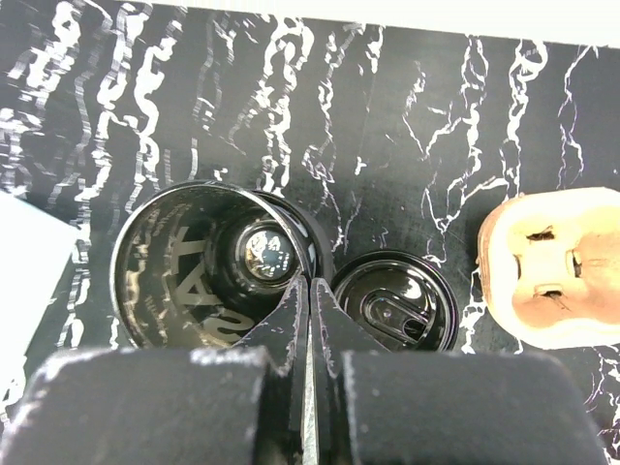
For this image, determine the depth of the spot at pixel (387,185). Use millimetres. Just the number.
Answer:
340
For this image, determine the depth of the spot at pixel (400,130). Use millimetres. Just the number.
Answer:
340
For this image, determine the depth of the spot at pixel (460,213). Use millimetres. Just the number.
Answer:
331
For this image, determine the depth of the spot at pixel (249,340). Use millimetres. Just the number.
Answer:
88
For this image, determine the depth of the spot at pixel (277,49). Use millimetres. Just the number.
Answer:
358
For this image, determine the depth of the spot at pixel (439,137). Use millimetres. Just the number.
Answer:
335
